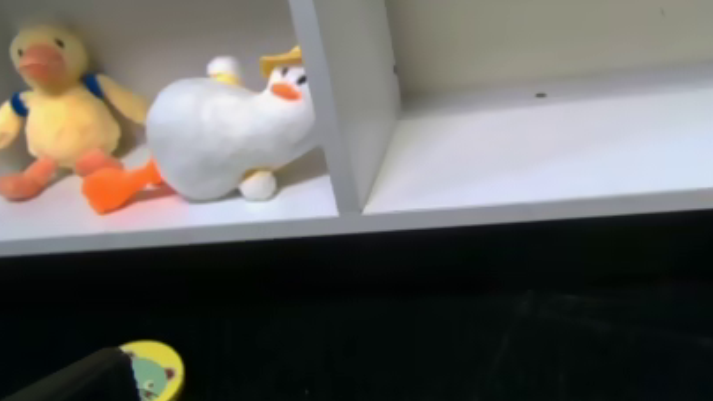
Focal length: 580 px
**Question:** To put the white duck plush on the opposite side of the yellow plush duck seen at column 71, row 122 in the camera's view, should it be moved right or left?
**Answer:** left

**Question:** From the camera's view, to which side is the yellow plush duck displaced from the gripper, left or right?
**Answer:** left

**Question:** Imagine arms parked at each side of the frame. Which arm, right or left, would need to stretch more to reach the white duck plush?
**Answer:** right

